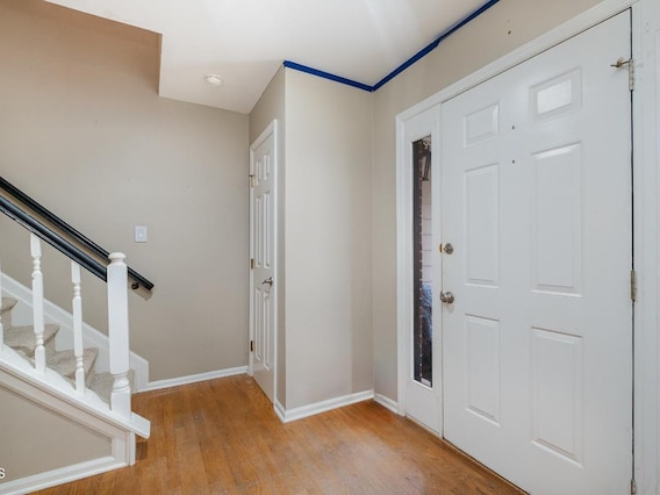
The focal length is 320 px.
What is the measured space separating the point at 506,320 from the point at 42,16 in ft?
12.0

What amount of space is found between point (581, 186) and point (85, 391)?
97.9 inches

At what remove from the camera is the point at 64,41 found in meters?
2.42

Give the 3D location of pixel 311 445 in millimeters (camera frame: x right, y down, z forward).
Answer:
(-103, 1147, 1868)

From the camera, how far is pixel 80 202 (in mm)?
2437

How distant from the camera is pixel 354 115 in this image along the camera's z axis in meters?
2.39

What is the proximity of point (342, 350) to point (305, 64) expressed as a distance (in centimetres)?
200

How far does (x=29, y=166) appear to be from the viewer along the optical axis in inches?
91.0

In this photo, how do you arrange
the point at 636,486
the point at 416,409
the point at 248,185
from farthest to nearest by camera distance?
the point at 248,185 > the point at 416,409 > the point at 636,486

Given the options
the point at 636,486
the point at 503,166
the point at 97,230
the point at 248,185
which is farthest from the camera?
the point at 248,185

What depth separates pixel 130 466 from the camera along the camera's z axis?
170 cm

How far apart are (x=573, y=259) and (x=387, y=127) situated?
4.87 feet

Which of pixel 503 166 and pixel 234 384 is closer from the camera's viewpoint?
pixel 503 166

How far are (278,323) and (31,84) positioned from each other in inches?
95.4

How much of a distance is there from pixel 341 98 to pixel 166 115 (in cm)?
147

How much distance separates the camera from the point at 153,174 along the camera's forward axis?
2.65 metres

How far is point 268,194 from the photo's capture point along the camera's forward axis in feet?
8.09

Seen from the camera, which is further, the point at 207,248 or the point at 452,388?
the point at 207,248

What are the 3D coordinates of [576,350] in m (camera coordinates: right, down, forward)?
(1.01, 0.42, 1.28)

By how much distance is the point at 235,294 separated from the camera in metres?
2.94

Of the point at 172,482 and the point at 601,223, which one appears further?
the point at 172,482

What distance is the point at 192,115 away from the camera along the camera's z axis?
9.12 ft

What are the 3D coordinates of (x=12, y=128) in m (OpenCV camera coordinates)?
(-2.19, -0.82, 2.28)
